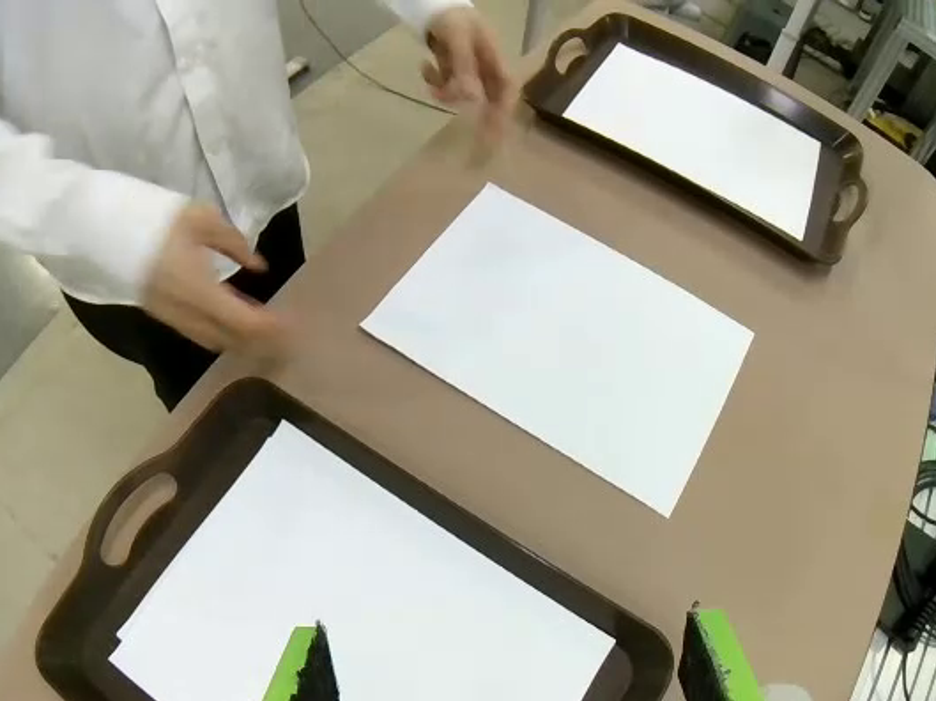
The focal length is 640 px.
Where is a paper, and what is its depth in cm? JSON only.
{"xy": [602, 358], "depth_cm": 53.4}
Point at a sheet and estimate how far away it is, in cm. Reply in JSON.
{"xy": [464, 671], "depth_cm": 42.1}
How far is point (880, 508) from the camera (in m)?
0.50
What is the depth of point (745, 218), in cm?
59.1
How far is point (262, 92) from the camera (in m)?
0.53
